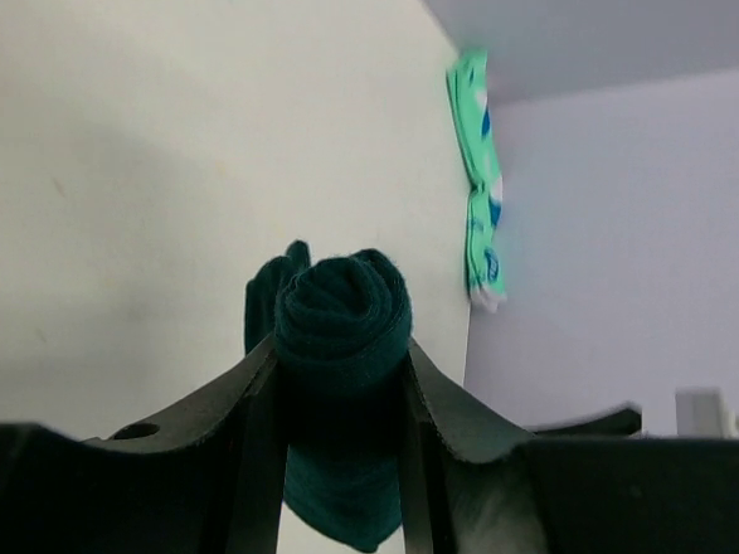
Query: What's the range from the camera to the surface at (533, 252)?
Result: About 765 millimetres from the camera.
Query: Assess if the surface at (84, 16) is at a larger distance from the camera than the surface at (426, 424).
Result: Yep
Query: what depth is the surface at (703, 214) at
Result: It's roughly 652 millimetres from the lens.
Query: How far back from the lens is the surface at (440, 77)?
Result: About 630 millimetres from the camera.
